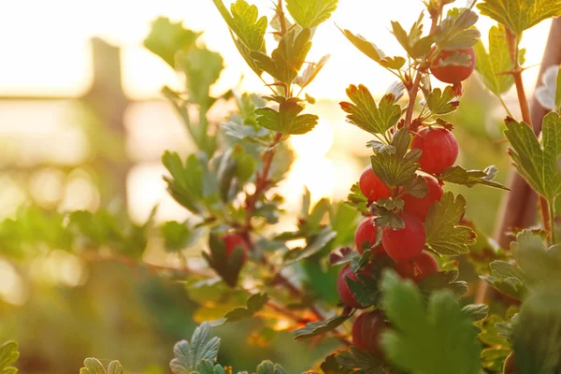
Q1. To grasp the ripe red gooseberry @ x=405, y=238, what opening width is needed? Answer in a sentence.
A1. The ripe red gooseberry @ x=405, y=238 is roughly 17 millimetres across.

Q2. How long would the cluster of red berries be if I held it up to a ruler? Answer in a sentence.
A2. The object referred to as the cluster of red berries is roughly 88 millimetres long.

Q3. Range to the green leaf @ x=495, y=62? Answer in a sentence.
A3. The green leaf @ x=495, y=62 appears at a camera distance of 368 millimetres.

